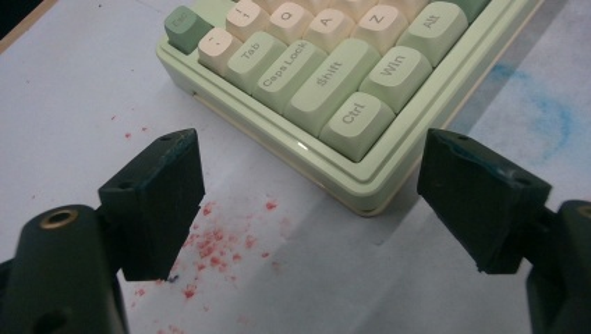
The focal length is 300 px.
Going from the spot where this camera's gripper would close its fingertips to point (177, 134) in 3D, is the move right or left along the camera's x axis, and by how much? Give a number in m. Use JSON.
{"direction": "left", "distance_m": 0.042}

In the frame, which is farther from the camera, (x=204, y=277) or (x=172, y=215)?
(x=204, y=277)

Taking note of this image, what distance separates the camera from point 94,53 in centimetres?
23.7

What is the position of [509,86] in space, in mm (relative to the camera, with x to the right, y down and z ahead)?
(86, -32, 120)

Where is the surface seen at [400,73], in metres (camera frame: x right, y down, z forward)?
(0.037, -0.033, 0.106)

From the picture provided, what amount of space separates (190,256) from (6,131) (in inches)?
8.19

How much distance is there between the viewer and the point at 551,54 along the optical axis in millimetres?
121

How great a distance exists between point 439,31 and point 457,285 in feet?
0.290

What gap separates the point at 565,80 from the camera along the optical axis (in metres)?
0.115

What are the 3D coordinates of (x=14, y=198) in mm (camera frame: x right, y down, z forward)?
(-179, 20, 192)

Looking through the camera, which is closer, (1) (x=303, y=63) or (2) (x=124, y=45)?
(1) (x=303, y=63)

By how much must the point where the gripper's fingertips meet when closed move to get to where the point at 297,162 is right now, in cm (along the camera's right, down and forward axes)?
(-0.4, 0.3, 1.4)

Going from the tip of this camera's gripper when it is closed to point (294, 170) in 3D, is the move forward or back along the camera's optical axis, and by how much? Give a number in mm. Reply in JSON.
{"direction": "forward", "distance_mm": 29}

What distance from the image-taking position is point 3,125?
233 millimetres

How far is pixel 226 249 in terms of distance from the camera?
0.131 m

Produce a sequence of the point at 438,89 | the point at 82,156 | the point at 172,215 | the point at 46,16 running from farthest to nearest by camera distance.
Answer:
the point at 46,16
the point at 82,156
the point at 438,89
the point at 172,215

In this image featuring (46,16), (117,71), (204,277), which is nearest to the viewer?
(204,277)

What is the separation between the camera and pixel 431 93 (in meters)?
0.106

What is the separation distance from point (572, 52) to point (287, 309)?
149mm

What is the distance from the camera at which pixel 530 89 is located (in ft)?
0.385

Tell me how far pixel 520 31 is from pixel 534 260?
10.9 cm

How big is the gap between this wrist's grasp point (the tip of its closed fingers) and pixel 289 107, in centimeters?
2.1

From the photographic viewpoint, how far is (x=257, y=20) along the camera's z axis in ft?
0.449

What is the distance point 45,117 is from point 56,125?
0.019m

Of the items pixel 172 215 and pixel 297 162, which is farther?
pixel 297 162

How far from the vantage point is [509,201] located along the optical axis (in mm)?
68

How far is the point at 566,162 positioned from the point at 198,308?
0.484 feet
